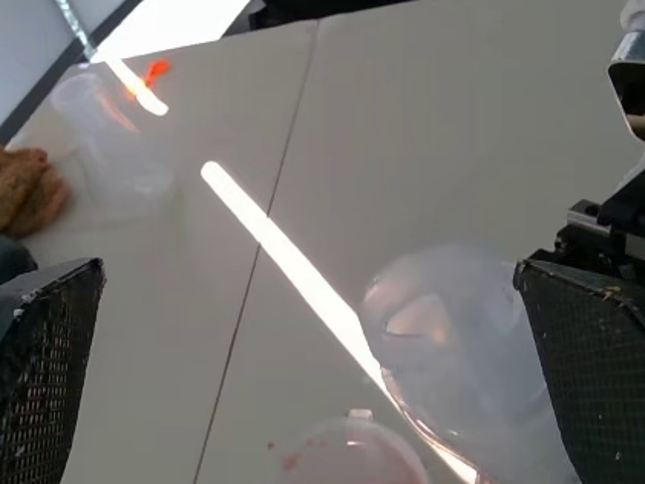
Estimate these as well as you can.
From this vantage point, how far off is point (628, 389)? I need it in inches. Roughly 3.1in.
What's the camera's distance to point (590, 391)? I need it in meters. Around 0.088m.
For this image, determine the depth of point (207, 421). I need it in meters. The depth is 0.419m.
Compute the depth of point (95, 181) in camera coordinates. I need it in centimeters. I'd say 58.5cm.
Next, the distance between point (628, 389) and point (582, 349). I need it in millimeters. ~11mm
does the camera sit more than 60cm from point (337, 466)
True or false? False
